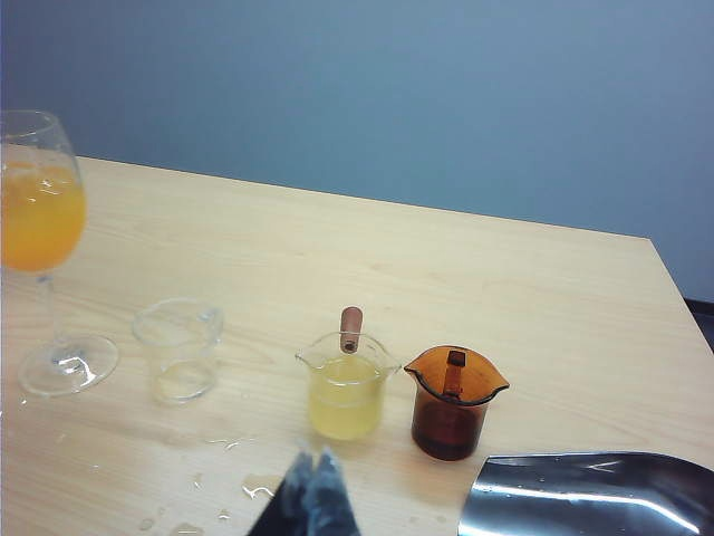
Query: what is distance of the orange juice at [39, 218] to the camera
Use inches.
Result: 13.0 in
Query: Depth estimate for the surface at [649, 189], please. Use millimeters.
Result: 1785 mm
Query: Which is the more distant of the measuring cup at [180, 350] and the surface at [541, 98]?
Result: The surface at [541, 98]
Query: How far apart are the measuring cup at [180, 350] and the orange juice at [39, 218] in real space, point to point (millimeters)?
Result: 165 mm
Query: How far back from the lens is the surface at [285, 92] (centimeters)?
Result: 177.5 cm
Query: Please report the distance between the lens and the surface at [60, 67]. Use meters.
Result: 1.864 m
